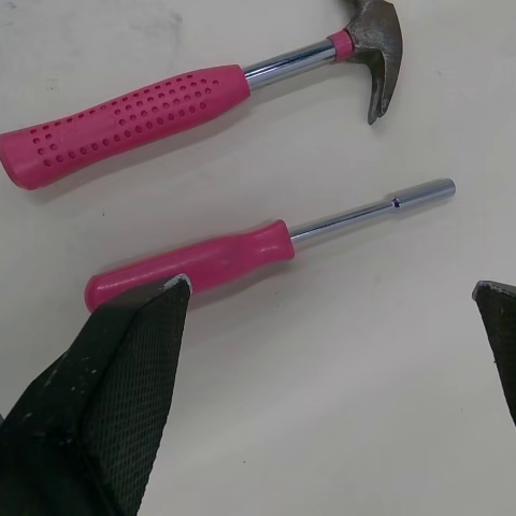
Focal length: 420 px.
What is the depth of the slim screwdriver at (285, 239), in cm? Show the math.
Actual span ≈ 17.0 cm
Edge pixels: (86, 303), (455, 186)
Span in pixels = √((455 - 86)² + (303 - 186)²) = 387 px
Depth = focal length × actual span / span in pixels = 420 × 17.0 / 387 = 18.4 cm
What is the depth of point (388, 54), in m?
0.183
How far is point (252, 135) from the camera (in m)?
0.188
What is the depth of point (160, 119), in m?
0.168
